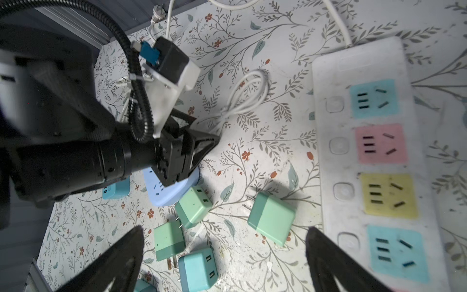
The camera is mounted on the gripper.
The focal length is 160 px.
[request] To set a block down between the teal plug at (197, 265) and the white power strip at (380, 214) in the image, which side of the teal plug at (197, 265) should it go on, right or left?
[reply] right
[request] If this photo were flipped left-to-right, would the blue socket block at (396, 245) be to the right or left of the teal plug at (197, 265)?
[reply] left
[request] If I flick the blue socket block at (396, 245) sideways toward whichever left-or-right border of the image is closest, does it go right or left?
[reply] right
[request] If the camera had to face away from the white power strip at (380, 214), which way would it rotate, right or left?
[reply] left
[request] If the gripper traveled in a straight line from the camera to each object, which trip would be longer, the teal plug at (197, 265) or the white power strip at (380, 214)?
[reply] the teal plug
